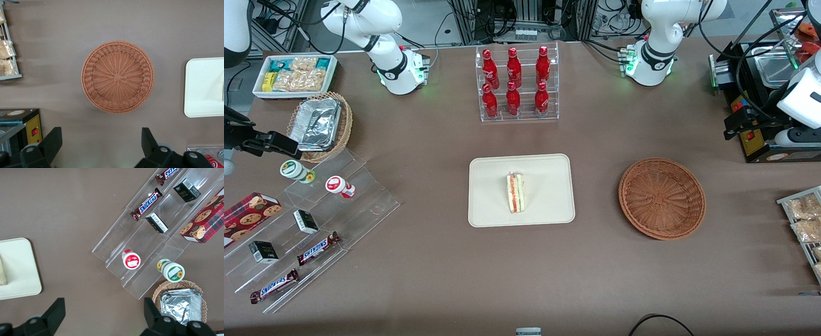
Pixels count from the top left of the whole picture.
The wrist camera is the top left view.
Judging by eye, pixel (196, 13) is 553 mm from the camera.
As the crow flies, pixel (144, 45) to pixel (196, 13) is 242 mm.
The z-distance from the camera to the basket at (117, 76) is 584 mm.
